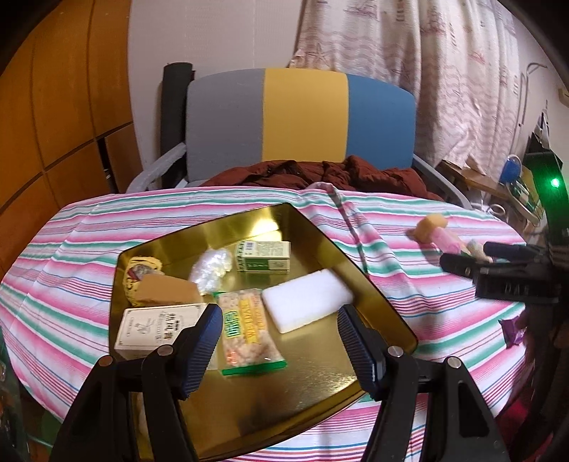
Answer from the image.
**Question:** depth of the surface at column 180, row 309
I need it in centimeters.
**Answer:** 18.9cm

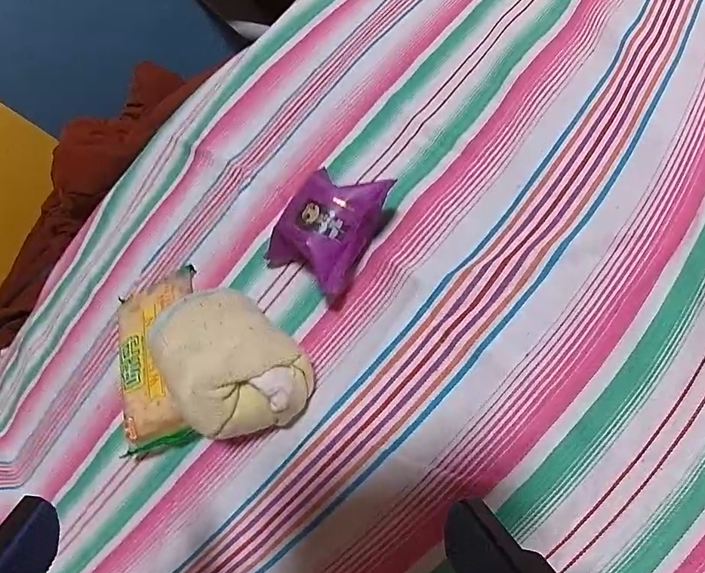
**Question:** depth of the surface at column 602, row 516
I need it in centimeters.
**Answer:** 12.4cm

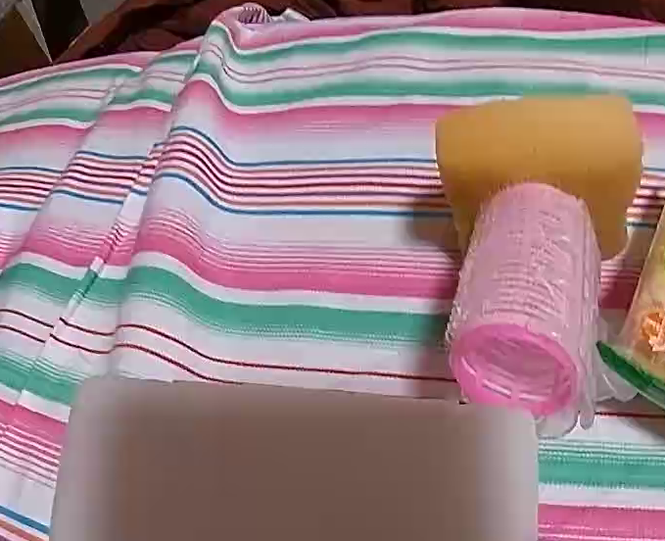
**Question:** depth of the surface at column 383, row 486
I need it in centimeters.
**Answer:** 10.4cm

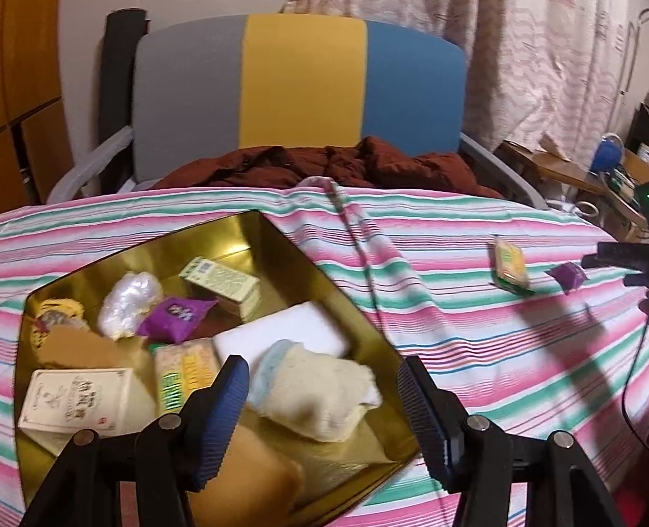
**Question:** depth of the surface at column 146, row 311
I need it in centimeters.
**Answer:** 25.1cm

